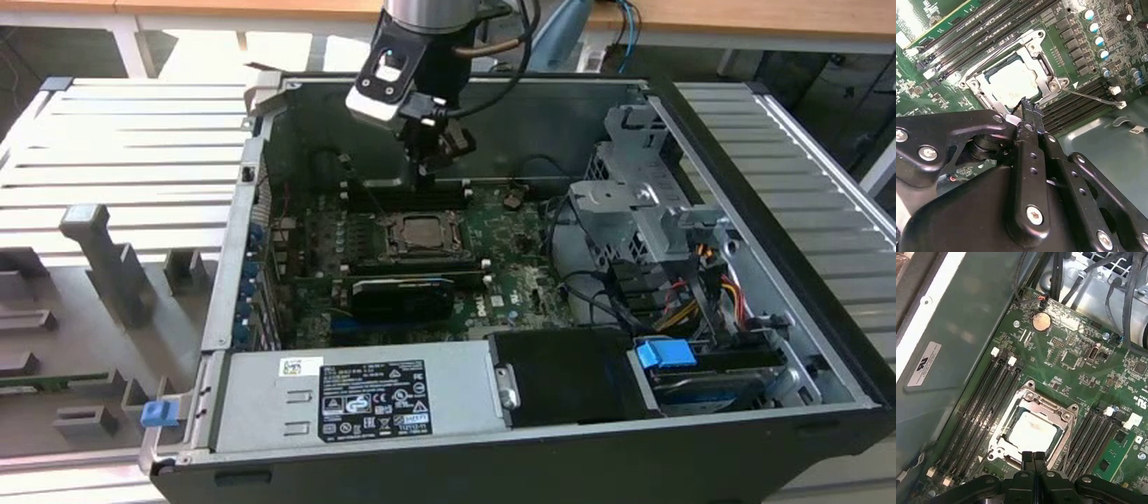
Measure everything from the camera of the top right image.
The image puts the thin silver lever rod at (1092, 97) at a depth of 0.23 metres.
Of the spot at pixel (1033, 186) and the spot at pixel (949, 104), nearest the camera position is the spot at pixel (1033, 186).
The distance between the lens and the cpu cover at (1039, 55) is 0.21 metres.
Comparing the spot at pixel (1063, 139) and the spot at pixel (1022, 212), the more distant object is the spot at pixel (1063, 139).
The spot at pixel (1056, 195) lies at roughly 0.09 metres from the camera.
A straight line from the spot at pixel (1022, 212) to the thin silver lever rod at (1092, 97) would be 0.19 metres long.
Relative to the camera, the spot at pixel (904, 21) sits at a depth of 0.18 metres.
